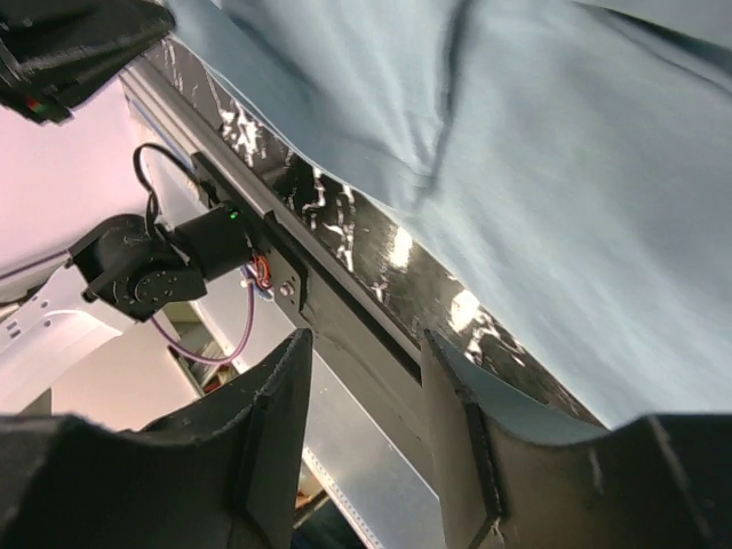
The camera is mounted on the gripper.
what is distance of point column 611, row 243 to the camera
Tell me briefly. Maybe 17.2cm.
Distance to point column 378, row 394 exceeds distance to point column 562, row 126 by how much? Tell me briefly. Just about 24.4cm.
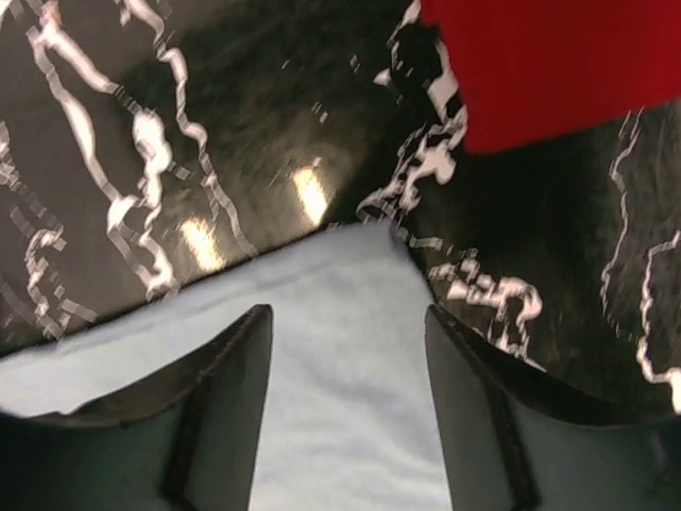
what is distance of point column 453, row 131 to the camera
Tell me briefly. Maybe 14.2cm.
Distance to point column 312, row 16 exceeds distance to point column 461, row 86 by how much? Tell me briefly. Just about 2.1cm.
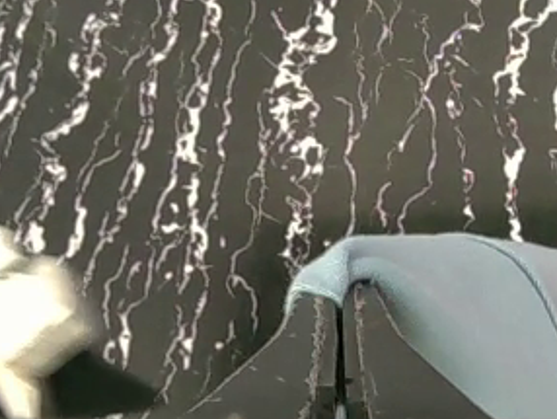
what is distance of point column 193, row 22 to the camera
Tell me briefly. Maybe 83.2cm.
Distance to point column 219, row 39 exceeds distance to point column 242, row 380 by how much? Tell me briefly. Just about 70.9cm.
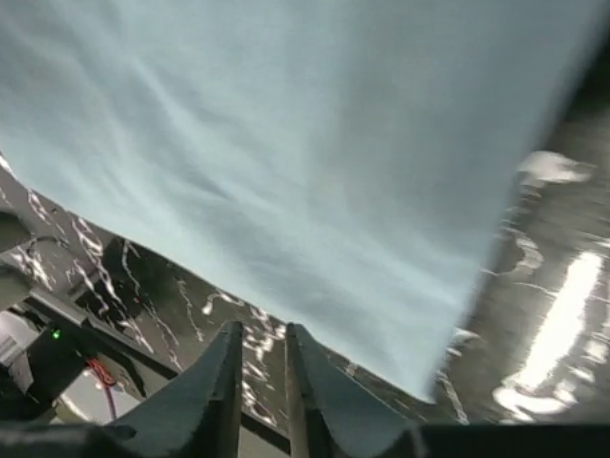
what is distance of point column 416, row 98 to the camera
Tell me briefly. Maybe 12.7cm.
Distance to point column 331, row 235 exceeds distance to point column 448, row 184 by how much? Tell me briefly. Just about 4.1cm.
